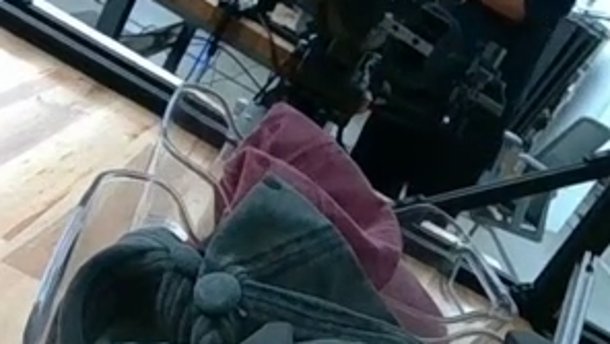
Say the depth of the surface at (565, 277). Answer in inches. The camera is 31.7 in from the surface at (565, 277).
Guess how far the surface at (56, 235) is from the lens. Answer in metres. It's about 0.445 m away.
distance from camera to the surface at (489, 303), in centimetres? Its depth is about 74.9 cm.
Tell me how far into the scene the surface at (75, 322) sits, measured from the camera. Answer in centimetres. The surface at (75, 322) sits about 25.9 cm away.
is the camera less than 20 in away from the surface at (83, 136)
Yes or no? no
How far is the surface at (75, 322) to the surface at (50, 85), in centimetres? Straight line: 46.3 cm.
